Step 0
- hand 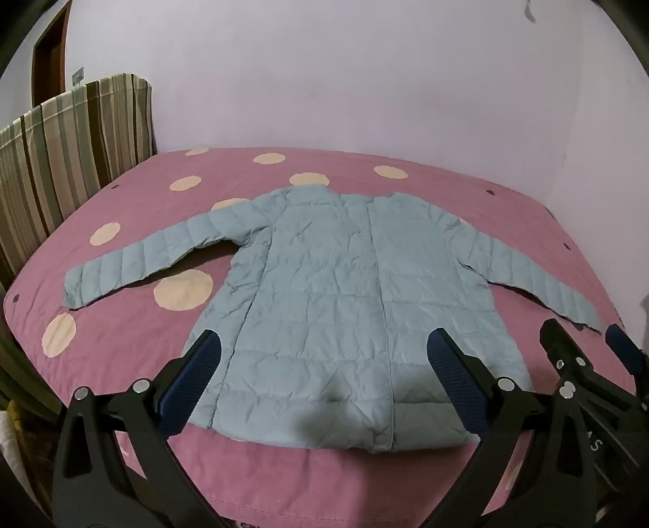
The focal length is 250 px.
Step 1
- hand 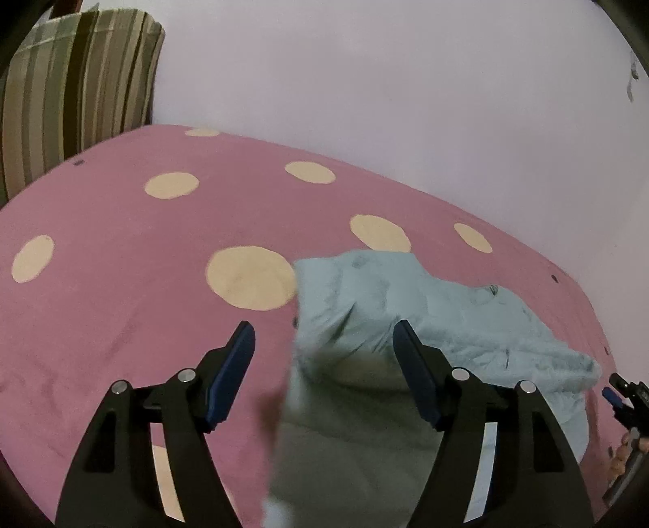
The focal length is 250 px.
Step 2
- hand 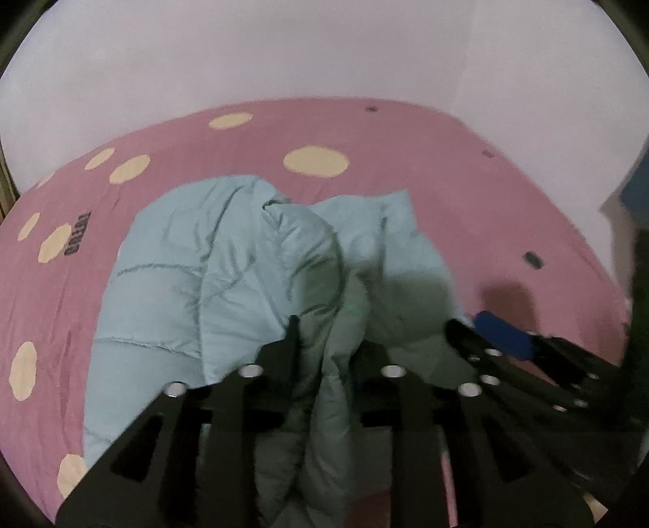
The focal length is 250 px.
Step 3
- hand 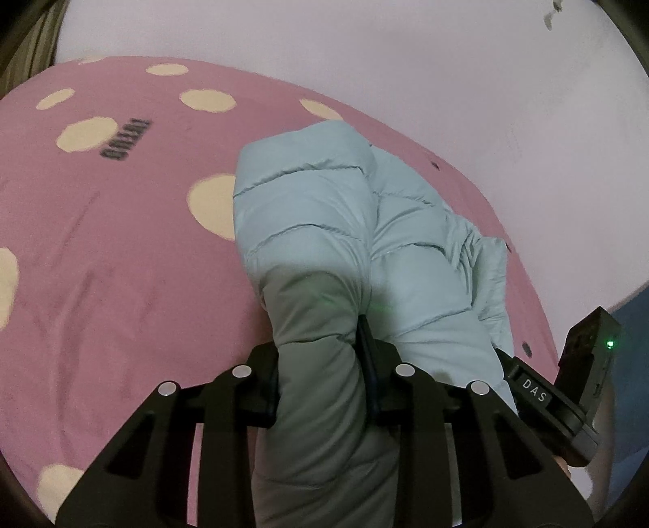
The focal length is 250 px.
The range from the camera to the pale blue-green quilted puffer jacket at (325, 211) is 12.0cm.
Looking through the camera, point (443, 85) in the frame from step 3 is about 55.7cm away.
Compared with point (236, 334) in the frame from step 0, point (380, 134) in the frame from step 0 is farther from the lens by 51.9cm.
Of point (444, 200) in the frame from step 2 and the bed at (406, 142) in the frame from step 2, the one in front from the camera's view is point (444, 200) in the frame from step 2.
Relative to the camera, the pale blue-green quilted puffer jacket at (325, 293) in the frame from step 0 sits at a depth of 34.6cm.
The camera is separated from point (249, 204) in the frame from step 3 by 13.2cm.
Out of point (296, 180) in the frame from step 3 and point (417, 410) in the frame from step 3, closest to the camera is point (417, 410) in the frame from step 3.
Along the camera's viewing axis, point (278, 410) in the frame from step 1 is 18.1cm out.
